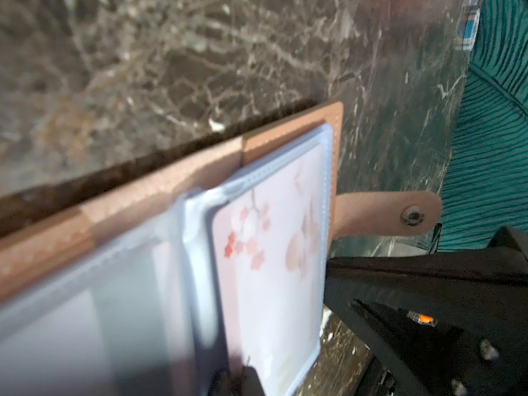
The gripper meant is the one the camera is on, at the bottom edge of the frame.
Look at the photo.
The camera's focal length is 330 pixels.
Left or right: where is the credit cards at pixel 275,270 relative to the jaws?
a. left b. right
b
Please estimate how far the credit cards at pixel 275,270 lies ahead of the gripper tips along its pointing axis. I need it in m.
0.019 m
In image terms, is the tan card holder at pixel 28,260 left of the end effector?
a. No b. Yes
b
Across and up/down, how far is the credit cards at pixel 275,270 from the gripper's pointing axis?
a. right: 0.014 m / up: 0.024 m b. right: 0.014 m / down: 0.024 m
a
